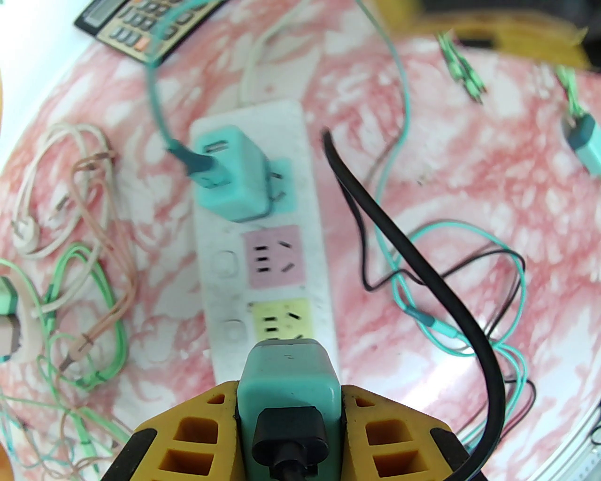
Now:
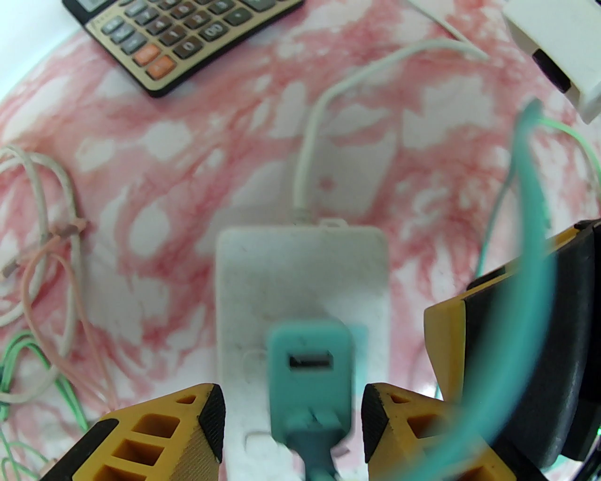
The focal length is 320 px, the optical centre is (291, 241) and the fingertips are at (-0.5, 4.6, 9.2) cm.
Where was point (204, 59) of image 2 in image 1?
[181, 37]
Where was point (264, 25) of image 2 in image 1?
[219, 5]
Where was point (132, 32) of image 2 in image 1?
[131, 32]
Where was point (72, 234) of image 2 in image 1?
[106, 158]
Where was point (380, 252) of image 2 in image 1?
[296, 111]
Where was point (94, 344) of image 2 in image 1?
[121, 233]
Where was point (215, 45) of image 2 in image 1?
[187, 26]
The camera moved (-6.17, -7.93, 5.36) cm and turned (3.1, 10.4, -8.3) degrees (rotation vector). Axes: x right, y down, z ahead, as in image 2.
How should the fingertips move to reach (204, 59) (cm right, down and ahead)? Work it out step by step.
Match in image 1: (181, 37)
Lens distortion: too large to triangulate
Estimated depth ≈ 17.2 cm
Right of the camera ≈ -5.6 cm
Down from the camera ≈ -11.6 cm
Offset = (right, down, depth) - fingertips = (-5.6, -11.6, 17.2) - (-0.5, 4.6, 9.2) = (-5.1, -16.2, 8.0) cm
Would the fingertips close on that exact spot? no
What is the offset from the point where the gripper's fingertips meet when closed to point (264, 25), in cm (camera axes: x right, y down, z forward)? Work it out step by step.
Match in image 1: (219, 5)
Lens distortion: too large to triangulate
Estimated depth ≈ 18.4 cm
Right of the camera ≈ -1.9 cm
Down from the camera ≈ -15.4 cm
Offset = (right, down, depth) - fingertips = (-1.9, -15.4, 18.4) - (-0.5, 4.6, 9.2) = (-1.4, -20.0, 9.2) cm
Would the fingertips close on that exact spot? no
